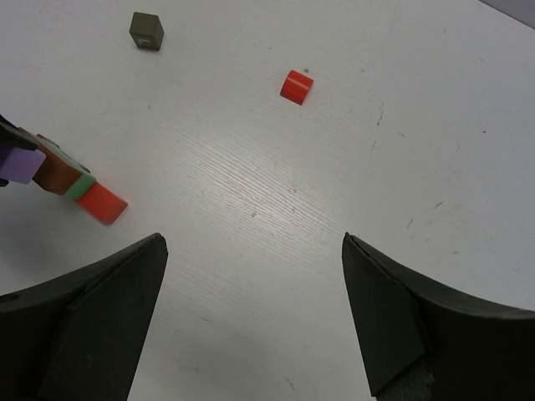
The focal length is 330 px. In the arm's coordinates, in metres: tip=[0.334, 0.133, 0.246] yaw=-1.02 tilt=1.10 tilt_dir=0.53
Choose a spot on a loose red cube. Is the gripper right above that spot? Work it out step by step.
Loose red cube: at (297, 86)
Spot straight below the gripper: (252, 261)
Offset right in the picture ≈ 0.050 m
Offset up in the picture ≈ 0.210 m
Picture right, in the arm's axes = (cos(yaw), sin(yaw)) = (cos(-1.02), sin(-1.02)) = (0.523, -0.852)
Picture up, in the arm's axes = (-sin(yaw), cos(yaw)) = (0.852, 0.523)
Move = offset right × picture right + offset up × picture up = 0.050 × (0.523, -0.852) + 0.210 × (0.852, 0.523) = (0.205, 0.067) m
Goal = tip + move = (0.334, 0.133) + (0.205, 0.067) = (0.539, 0.200) m
Length of the move = √(0.205² + 0.067²) = 0.216 m
Lined up (within 0.02 m)? 0.216 ≥ 0.02, so no
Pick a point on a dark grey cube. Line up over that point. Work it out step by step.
Dark grey cube: at (146, 31)
Spot straight below the gripper: (252, 261)
Offset right in the picture ≈ -0.132 m
Offset up in the picture ≈ 0.267 m
Picture right, in the arm's axes = (cos(yaw), sin(yaw)) = (cos(-1.02), sin(-1.02)) = (0.523, -0.852)
Picture up, in the arm's axes = (-sin(yaw), cos(yaw)) = (0.852, 0.523)
Move = offset right × picture right + offset up × picture up = -0.132 × (0.523, -0.852) + 0.267 × (0.852, 0.523) = (0.158, 0.252) m
Goal = tip + move = (0.334, 0.133) + (0.158, 0.252) = (0.492, 0.385) m
Length of the move = √(0.158² + 0.252²) = 0.297 m
Already lined up (within 0.02 m)? 0.297 ≥ 0.02, so no
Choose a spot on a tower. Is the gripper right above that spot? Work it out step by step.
Tower: at (60, 176)
Spot straight below the gripper: (252, 261)
Offset right in the picture ≈ -0.178 m
Offset up in the picture ≈ 0.072 m
Picture right, in the arm's axes = (cos(yaw), sin(yaw)) = (cos(-1.02), sin(-1.02)) = (0.523, -0.852)
Picture up, in the arm's axes = (-sin(yaw), cos(yaw)) = (0.852, 0.523)
Move = offset right × picture right + offset up × picture up = -0.178 × (0.523, -0.852) + 0.072 × (0.852, 0.523) = (-0.032, 0.189) m
Goal = tip + move = (0.334, 0.133) + (-0.032, 0.189) = (0.302, 0.322) m
Length of the move = √((-0.032)² + 0.189²) = 0.192 m
Lined up (within 0.02 m)? 0.192 ≥ 0.02, so no
